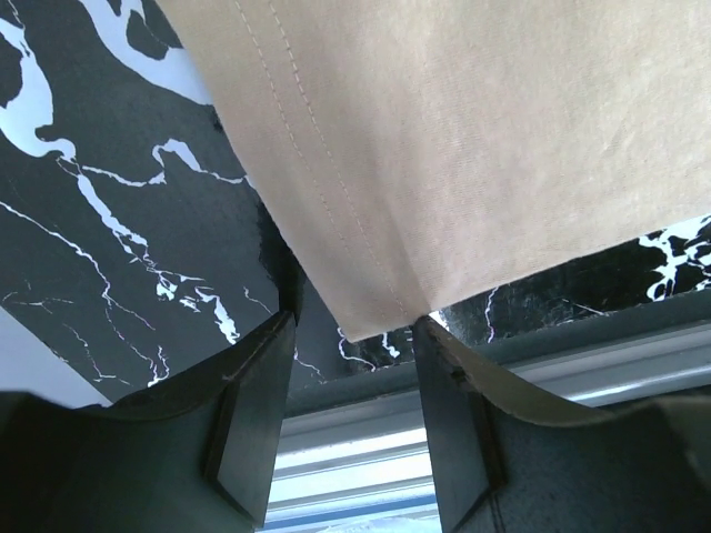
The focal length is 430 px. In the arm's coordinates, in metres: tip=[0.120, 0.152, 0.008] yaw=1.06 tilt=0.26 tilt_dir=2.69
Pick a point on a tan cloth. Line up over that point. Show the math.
Tan cloth: at (438, 150)
Spot straight below the gripper: (351, 324)
Offset right in the picture ≈ 0.023 m
Offset up in the picture ≈ 0.062 m
Picture right, in the arm's axes = (cos(yaw), sin(yaw)) = (cos(1.06), sin(1.06)) = (0.489, 0.872)
Picture up, in the arm's axes = (-sin(yaw), cos(yaw)) = (-0.872, 0.489)
Move = offset right · picture right + offset up · picture up = 0.023 · (0.489, 0.872) + 0.062 · (-0.872, 0.489) = (-0.043, 0.050) m
Goal = tip + move = (0.120, 0.152) + (-0.043, 0.050) = (0.077, 0.202) m
Distance to move = √((-0.043)² + 0.050²) = 0.066 m
Lined up already (within 0.02 m)? 0.066 ≥ 0.02, so no
